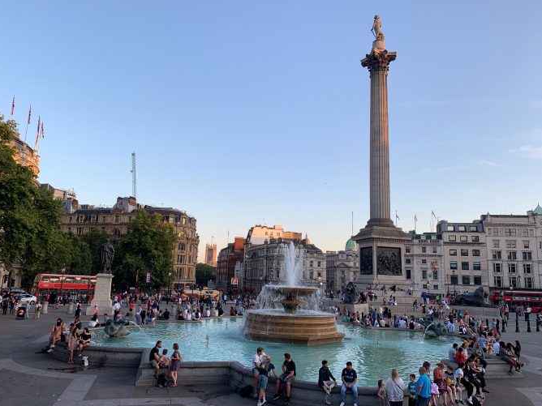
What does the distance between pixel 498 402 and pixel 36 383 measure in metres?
13.6

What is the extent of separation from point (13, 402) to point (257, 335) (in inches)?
455

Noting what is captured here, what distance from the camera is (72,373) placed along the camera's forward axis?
44.4ft

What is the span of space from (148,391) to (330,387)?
5298mm

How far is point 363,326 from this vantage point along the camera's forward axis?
97.4 feet

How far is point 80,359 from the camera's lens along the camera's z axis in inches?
587

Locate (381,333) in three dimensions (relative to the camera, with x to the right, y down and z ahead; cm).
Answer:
(710, 837, 2626)

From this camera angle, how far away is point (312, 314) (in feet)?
74.1

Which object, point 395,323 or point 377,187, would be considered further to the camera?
point 377,187

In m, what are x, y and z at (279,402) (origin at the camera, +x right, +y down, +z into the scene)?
(0.23, 5.37, 11.02)

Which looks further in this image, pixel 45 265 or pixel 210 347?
pixel 45 265

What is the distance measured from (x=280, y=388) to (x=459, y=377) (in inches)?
209

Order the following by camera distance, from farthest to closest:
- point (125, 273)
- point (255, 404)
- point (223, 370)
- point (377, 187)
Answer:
point (125, 273) > point (377, 187) > point (223, 370) > point (255, 404)

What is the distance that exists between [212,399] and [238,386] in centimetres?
100

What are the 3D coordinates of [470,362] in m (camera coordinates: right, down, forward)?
(6.11, 4.90, 12.56)

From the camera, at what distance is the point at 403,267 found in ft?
151

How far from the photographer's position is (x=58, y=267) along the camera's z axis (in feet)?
183

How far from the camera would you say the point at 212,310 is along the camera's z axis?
33.0m

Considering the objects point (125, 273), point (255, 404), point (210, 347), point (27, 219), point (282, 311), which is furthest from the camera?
point (125, 273)

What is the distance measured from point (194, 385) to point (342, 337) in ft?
35.3

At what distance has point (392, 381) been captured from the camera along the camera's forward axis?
9.93 metres

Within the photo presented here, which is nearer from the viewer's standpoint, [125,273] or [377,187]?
[377,187]

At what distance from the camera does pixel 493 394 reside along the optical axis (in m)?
12.7
